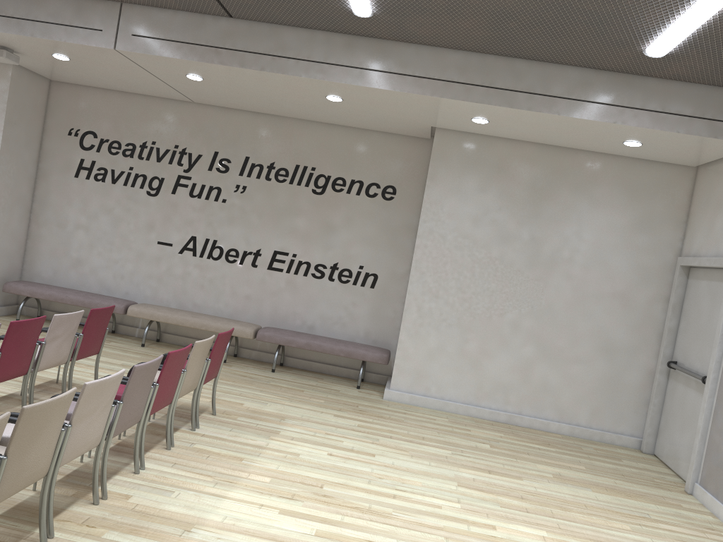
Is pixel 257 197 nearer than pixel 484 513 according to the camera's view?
No

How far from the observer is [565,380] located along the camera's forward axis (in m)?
7.80

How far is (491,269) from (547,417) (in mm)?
1976

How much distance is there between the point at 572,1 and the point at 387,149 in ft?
13.9

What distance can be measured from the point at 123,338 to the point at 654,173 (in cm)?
741

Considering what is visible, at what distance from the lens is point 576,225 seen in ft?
25.4

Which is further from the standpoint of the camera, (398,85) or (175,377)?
(398,85)

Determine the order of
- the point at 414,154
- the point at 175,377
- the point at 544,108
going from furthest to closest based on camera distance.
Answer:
the point at 414,154, the point at 544,108, the point at 175,377

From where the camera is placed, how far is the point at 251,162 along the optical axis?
354 inches

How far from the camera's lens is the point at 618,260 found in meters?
7.69

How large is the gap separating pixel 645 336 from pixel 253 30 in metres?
5.80

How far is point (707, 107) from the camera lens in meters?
6.09

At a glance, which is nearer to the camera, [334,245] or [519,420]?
[519,420]

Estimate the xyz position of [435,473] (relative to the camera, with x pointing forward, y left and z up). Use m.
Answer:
(5.58, -0.66, -1.80)

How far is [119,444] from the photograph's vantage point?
197 inches

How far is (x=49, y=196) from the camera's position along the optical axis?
931 cm

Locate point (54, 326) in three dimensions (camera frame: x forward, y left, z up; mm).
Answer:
(5263, 2579, -461)

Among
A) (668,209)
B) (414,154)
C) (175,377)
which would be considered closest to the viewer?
(175,377)

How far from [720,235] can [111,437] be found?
6218mm

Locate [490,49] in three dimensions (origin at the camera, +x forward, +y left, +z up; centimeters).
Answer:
(614, -126, 218)

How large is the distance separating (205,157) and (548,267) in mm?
5007

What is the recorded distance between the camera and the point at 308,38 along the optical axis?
6466 millimetres

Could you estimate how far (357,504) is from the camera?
15.2ft
